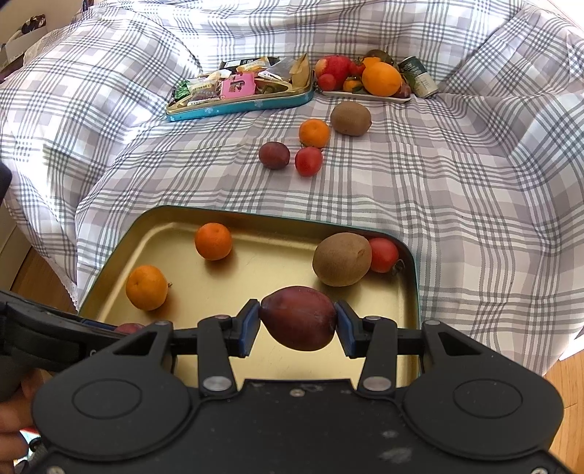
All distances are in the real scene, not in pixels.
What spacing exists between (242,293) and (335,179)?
0.17 m

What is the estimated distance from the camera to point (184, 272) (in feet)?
0.90

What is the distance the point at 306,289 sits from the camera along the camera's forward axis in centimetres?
13.4

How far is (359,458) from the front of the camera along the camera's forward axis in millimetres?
35

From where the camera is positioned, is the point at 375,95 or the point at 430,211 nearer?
the point at 430,211

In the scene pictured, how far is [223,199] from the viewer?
0.32 meters

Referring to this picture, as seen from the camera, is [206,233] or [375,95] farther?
[375,95]

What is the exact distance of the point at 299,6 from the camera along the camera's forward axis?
0.42 m

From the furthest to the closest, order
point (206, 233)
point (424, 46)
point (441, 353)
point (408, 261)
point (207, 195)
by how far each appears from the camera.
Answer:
1. point (424, 46)
2. point (207, 195)
3. point (206, 233)
4. point (408, 261)
5. point (441, 353)

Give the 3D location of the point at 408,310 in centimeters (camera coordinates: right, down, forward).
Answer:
(9.9, 6.5, 22.8)

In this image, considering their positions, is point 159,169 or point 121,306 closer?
point 121,306

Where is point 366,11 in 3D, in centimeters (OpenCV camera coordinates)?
(14.4, -48.8, 41.9)

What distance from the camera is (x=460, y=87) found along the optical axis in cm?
41.8

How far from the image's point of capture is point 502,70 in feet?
1.00

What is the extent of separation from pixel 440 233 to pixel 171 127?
0.49 m

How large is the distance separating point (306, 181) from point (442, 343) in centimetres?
27.0

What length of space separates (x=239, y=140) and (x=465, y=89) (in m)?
0.45

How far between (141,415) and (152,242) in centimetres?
29.7

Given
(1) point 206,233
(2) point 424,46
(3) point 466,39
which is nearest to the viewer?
(1) point 206,233

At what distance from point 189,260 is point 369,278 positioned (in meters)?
0.19

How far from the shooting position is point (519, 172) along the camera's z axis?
284mm

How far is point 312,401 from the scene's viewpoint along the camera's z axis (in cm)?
5.1

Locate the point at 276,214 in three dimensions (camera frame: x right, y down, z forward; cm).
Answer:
(-2.5, -2.6, 29.1)
